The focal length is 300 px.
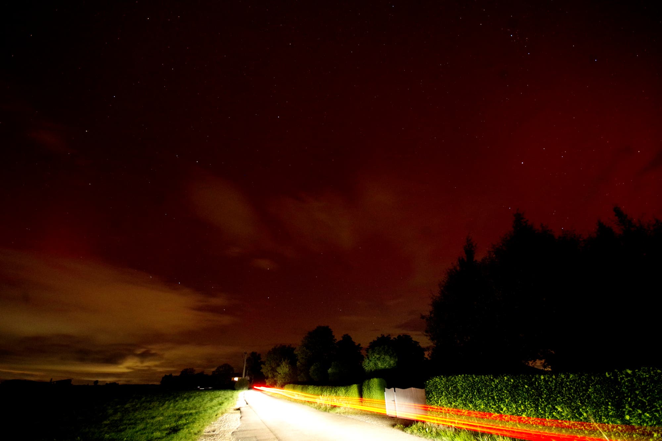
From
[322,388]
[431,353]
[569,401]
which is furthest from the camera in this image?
[322,388]

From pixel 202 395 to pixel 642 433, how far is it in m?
45.7

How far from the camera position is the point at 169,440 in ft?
35.9

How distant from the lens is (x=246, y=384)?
262 ft

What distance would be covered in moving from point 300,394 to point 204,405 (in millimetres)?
16584

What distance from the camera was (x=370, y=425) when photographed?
13.5m

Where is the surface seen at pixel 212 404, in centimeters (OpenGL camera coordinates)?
(-1046, -1615, -2658)

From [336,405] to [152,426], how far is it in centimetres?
1168

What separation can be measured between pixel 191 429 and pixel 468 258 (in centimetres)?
2158

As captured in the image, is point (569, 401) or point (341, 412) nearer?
point (569, 401)

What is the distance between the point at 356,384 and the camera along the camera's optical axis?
74.2 ft

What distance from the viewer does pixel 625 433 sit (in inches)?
316

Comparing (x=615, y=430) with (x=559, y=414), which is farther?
(x=559, y=414)

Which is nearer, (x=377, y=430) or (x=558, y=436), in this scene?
(x=558, y=436)

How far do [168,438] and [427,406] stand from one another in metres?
12.3

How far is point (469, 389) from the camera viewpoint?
13.5 metres

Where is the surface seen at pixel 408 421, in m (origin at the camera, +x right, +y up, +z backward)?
(3.70, -9.57, -14.41)

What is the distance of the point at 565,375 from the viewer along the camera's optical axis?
9820 mm

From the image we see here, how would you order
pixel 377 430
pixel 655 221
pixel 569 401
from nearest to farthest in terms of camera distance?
pixel 569 401, pixel 377 430, pixel 655 221

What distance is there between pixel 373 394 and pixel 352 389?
8.45ft

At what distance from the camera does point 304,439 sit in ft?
34.6

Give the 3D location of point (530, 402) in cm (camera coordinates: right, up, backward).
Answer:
(705, -644, -1068)

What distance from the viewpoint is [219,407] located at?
24.0 metres
